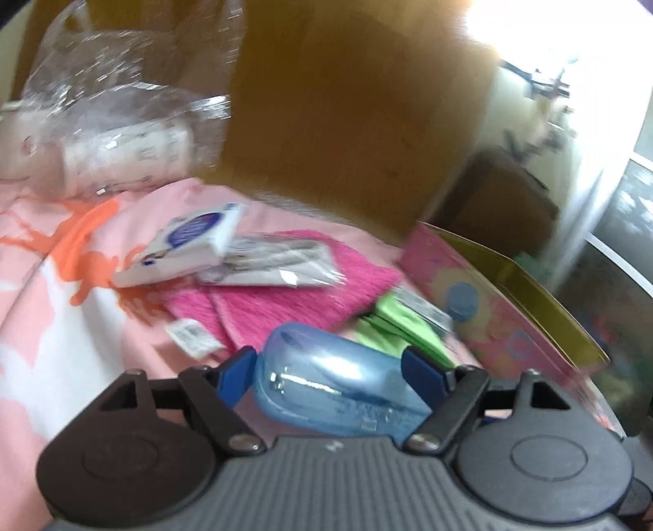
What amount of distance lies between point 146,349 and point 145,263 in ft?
0.188

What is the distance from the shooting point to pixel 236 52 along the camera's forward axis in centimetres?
28.9

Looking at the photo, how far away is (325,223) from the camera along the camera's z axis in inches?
16.70

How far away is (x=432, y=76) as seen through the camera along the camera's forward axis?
360 mm

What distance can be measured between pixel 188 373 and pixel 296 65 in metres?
0.381

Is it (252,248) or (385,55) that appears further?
(385,55)

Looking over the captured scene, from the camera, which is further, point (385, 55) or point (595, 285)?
point (595, 285)

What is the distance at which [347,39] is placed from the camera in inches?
12.22

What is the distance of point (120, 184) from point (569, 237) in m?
0.889

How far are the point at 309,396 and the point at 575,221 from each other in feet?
2.618

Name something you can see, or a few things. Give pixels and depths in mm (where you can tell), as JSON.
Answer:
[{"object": "translucent blue plastic case", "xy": [339, 380], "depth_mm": 129}, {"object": "pink patterned bedsheet", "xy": [61, 311]}]

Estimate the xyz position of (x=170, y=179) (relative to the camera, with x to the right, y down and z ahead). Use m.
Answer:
(-0.178, -0.108, 0.294)

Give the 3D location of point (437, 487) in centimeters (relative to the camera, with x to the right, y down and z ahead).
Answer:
(1.9, 3.8, 4.3)

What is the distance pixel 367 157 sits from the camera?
41.9 centimetres

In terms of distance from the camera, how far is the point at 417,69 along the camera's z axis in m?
0.350

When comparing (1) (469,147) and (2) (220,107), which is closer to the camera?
(2) (220,107)

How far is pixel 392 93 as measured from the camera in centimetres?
36.8

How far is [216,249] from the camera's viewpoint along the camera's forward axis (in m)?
0.175
